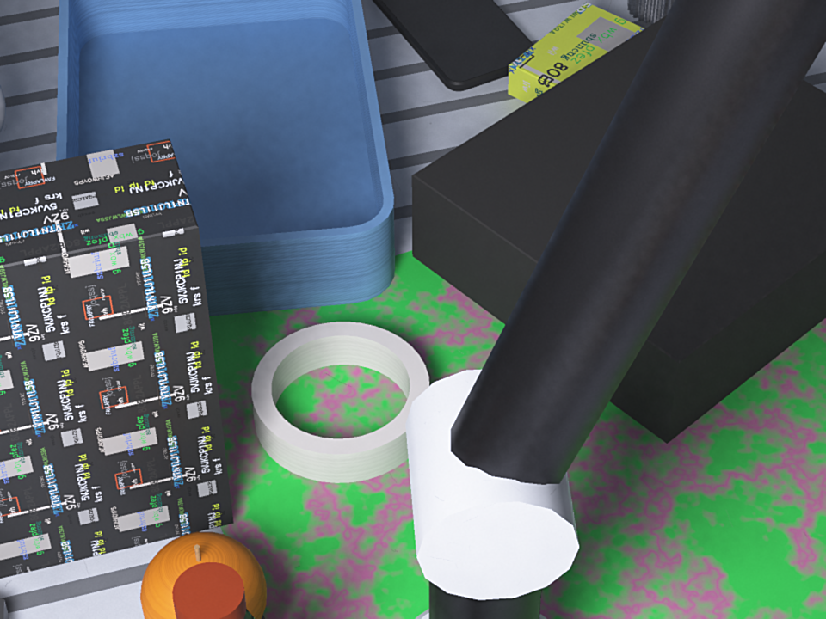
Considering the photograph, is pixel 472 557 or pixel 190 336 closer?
pixel 472 557

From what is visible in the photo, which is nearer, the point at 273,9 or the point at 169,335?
the point at 169,335

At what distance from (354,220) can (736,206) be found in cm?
23.6

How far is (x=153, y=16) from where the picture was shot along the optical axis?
126.9 cm

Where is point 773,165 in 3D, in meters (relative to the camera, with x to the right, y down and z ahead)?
(0.209, -0.083, 1.081)

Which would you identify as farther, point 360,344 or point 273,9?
point 273,9

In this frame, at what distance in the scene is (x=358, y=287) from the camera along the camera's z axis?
3.574 feet

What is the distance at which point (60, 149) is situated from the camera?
3.641ft

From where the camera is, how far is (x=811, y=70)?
1.25 m

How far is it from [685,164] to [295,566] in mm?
410

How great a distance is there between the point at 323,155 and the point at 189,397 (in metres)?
0.32

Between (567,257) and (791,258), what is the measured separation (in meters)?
0.38

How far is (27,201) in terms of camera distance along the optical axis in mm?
842

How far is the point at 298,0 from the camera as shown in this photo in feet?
4.18

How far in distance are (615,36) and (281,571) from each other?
0.46 metres

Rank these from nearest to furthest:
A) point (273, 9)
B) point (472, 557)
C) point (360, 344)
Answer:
point (472, 557), point (360, 344), point (273, 9)

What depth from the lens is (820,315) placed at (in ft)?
3.54

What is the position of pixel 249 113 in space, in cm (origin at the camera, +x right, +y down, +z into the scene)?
(-10.6, -12.7, 121.5)

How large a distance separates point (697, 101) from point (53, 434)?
409 mm

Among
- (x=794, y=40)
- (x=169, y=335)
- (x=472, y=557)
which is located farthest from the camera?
(x=169, y=335)

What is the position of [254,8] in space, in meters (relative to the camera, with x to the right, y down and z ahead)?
(-0.108, -0.206, 1.274)

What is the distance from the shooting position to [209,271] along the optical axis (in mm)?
1065

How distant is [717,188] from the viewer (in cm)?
63.9
